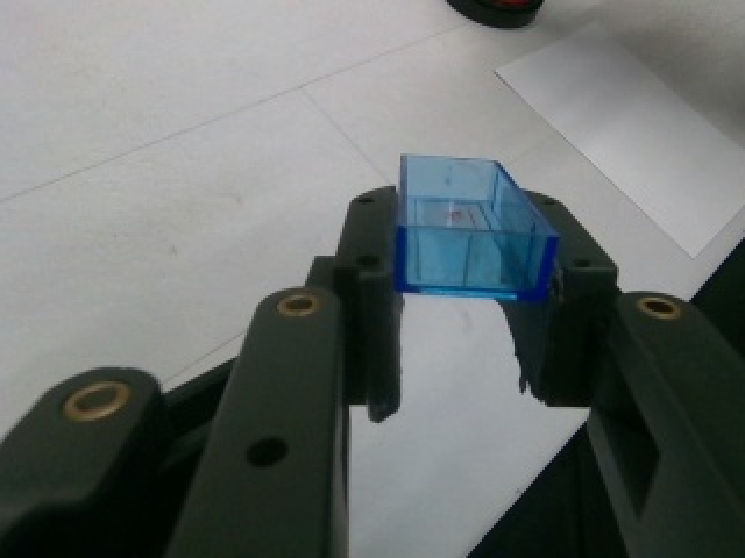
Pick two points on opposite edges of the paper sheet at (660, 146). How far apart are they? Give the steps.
Real size ≈ 14.8 cm
Opposite edges: (552, 45), (734, 216)
Size in pixels = √((734 − 552)² + (216 − 45)²) = 250 px
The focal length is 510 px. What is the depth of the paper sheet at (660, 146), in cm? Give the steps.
Distance = focal length × real size ÷ size in pixels = 510 × 14.8 ÷ 250 = 30.2 cm
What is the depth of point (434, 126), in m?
0.256
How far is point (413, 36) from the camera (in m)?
0.287
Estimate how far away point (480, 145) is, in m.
0.257
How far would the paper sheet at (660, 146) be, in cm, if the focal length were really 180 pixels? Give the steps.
Distance = focal length × real size ÷ size in pixels = 180 × 14.8 ÷ 250 = 10.7 cm
